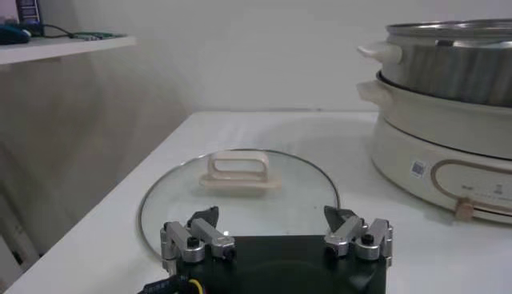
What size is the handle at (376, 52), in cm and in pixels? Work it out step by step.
Physical size ≈ 5.3 cm
Endpoints: (360, 52), (402, 52)
Size in pixels = 402 - 360 = 42 px
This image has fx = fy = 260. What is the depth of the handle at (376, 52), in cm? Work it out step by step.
Depth = focal length · physical size / size in pixels = 260 · 5.3 / 42 = 32.8 cm
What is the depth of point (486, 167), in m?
0.288
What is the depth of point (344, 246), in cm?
15.3
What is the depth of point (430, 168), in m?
0.332
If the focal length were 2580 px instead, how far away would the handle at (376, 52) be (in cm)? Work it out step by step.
Depth = focal length · physical size / size in pixels = 2580 · 5.3 / 42 = 325.6 cm
